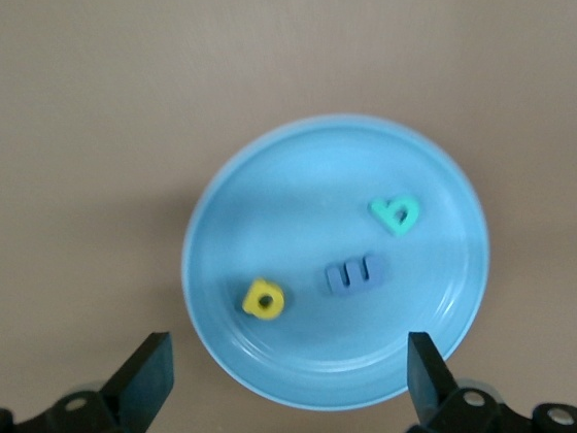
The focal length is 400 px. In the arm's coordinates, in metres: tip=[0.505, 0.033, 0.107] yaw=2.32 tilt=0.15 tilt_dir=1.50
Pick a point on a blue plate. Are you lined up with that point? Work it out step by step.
Blue plate: pixel (286, 213)
Where the gripper would land: (285, 251)
Error right in the image ≈ 0.002 m
Error up in the image ≈ 0.026 m
Image right, in the arm's axes = (cos(yaw), sin(yaw)) = (cos(2.32), sin(2.32)) = (-0.681, 0.732)
Image up, in the arm's axes = (-sin(yaw), cos(yaw)) = (-0.732, -0.681)
Move = error right · image right + error up · image up = 0.002 · (-0.681, 0.732) + 0.026 · (-0.732, -0.681) = (-0.020, -0.016) m
New position = tip + move = (0.505, 0.033) + (-0.020, -0.016) = (0.485, 0.017) m
Distance to move = √((-0.020)² + (-0.016)²) = 0.026 m
Lined up (within 0.02 m)? 0.026 ≥ 0.02, so no
